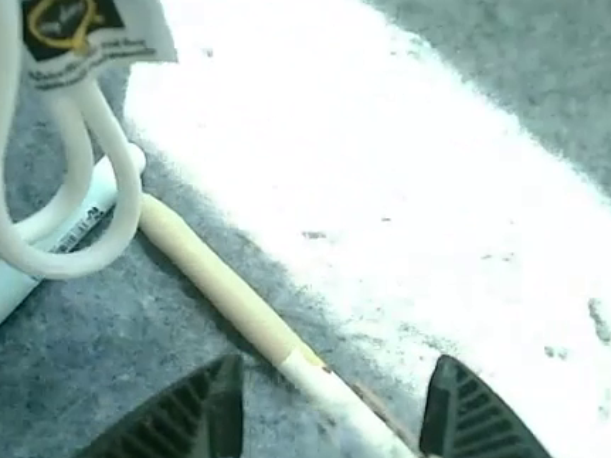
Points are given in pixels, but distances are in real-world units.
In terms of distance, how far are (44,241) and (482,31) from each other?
0.153m

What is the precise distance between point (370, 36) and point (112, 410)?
141 millimetres

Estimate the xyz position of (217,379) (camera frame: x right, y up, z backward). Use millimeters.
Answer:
(-16, -28, -119)

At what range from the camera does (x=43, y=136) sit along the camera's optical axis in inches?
7.72

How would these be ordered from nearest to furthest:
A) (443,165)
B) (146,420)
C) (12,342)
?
(146,420), (12,342), (443,165)

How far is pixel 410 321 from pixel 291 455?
2.05 inches

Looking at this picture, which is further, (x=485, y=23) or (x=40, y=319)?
(x=485, y=23)

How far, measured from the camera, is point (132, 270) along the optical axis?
0.188 m

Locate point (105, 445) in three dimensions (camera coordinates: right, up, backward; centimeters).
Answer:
(-3.1, -3.4, -9.7)

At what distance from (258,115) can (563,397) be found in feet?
0.410

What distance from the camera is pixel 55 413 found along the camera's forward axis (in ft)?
0.579

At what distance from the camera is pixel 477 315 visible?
0.629 feet

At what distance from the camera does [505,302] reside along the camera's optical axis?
0.194 metres

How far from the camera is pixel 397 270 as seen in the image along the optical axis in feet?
0.635

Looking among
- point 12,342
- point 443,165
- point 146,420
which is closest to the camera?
point 146,420

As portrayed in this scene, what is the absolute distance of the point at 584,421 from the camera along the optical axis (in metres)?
0.187

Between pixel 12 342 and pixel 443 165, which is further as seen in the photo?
pixel 443 165

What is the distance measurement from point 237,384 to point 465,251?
10.1 cm

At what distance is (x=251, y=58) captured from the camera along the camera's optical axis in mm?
208

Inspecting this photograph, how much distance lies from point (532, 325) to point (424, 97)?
79mm

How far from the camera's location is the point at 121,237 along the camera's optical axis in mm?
151

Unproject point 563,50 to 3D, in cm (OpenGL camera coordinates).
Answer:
(8.5, 5.9, -21.6)
